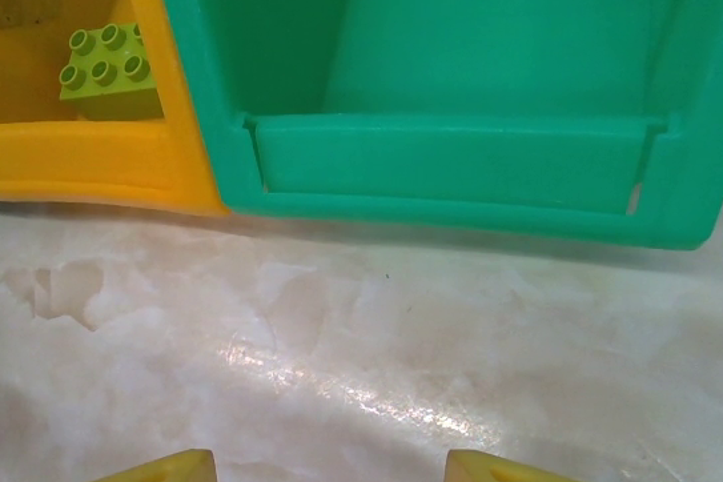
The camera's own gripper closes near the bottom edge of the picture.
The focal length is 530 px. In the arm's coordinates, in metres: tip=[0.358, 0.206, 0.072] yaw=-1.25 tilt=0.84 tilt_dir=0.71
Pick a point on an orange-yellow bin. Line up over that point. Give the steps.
Orange-yellow bin: pixel (75, 167)
Where the gripper would land: (414, 465)
Gap right in the picture ≈ -0.100 m
Gap up in the picture ≈ 0.095 m
Picture right, in the arm's axes = (cos(yaw), sin(yaw)) = (cos(-1.25), sin(-1.25)) = (0.315, -0.949)
Picture up, in the arm's axes = (-sin(yaw), cos(yaw)) = (0.949, 0.315)
Move = gap right · picture right + gap up · picture up = -0.100 · (0.315, -0.949) + 0.095 · (0.949, 0.315) = (0.059, 0.125) m
Goal = tip + move = (0.358, 0.206) + (0.059, 0.125) = (0.417, 0.331) m
Distance to move = √(0.059² + 0.125²) = 0.138 m
Lined up before the move (within 0.02 m)? 0.138 ≥ 0.02, so no
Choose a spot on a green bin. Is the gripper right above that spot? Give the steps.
Green bin: pixel (461, 167)
Where the gripper would land: (414, 465)
Gap right in the picture ≈ 0.026 m
Gap up in the picture ≈ 0.067 m
Picture right, in the arm's axes = (cos(yaw), sin(yaw)) = (cos(-1.25), sin(-1.25)) = (0.315, -0.949)
Picture up, in the arm's axes = (-sin(yaw), cos(yaw)) = (0.949, 0.315)
Move = gap right · picture right + gap up · picture up = 0.026 · (0.315, -0.949) + 0.067 · (0.949, 0.315) = (0.072, -0.004) m
Goal = tip + move = (0.358, 0.206) + (0.072, -0.004) = (0.430, 0.202) m
Distance to move = √(0.072² + (-0.004)²) = 0.072 m
Lined up (within 0.02 m)? 0.072 ≥ 0.02, so no
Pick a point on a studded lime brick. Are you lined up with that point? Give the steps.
Studded lime brick: pixel (108, 67)
Where the gripper would land: (414, 465)
Gap right in the picture ≈ -0.102 m
Gap up in the picture ≈ 0.144 m
Picture right, in the arm's axes = (cos(yaw), sin(yaw)) = (cos(-1.25), sin(-1.25)) = (0.315, -0.949)
Picture up, in the arm's axes = (-sin(yaw), cos(yaw)) = (0.949, 0.315)
Move = gap right · picture right + gap up · picture up = -0.102 · (0.315, -0.949) + 0.144 · (0.949, 0.315) = (0.105, 0.142) m
Goal = tip + move = (0.358, 0.206) + (0.105, 0.142) = (0.463, 0.348) m
Distance to move = √(0.105² + 0.142²) = 0.177 m
Lined up (within 0.02 m)? 0.177 ≥ 0.02, so no
